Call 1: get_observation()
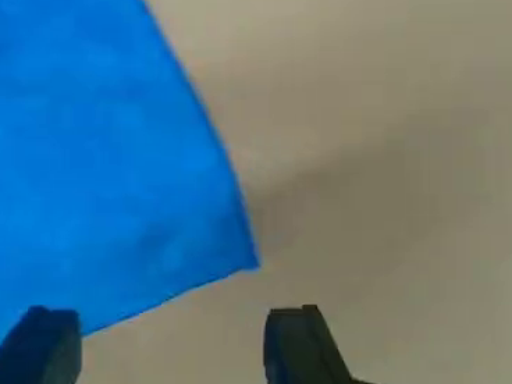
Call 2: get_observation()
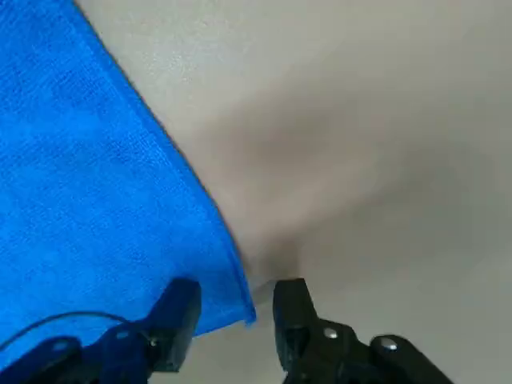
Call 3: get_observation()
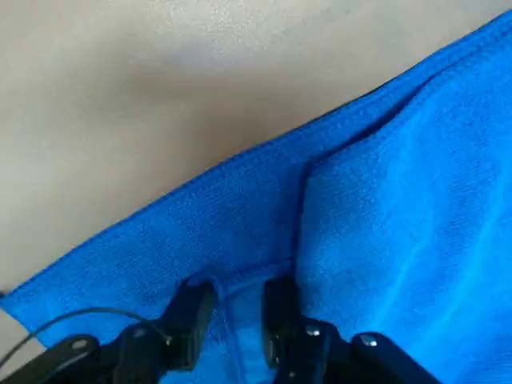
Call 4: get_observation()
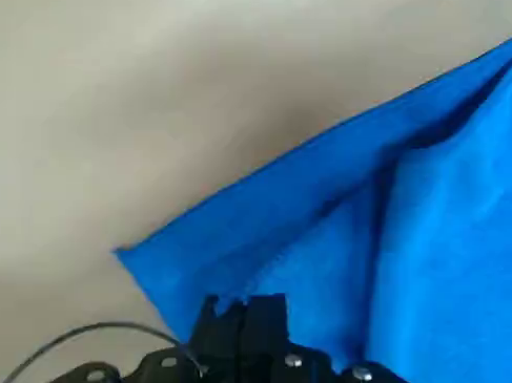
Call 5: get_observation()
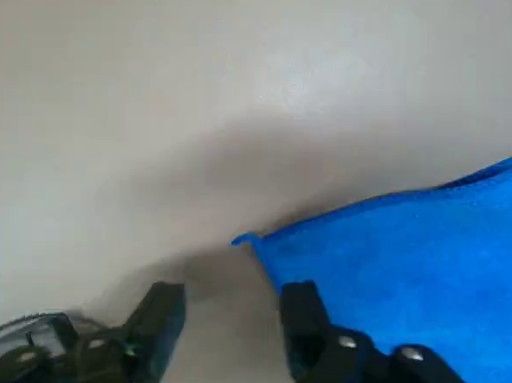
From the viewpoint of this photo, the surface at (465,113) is 18.8 centimetres away.
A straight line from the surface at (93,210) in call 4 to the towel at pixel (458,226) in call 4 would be 19.7 centimetres long.
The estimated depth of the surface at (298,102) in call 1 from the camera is 26.2 centimetres.
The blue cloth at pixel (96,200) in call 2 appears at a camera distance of 15.8 centimetres.
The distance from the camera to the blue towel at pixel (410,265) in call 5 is 20.3 centimetres.
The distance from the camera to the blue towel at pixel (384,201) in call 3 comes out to 13.9 centimetres.
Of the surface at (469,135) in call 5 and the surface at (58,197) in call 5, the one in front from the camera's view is the surface at (469,135) in call 5.
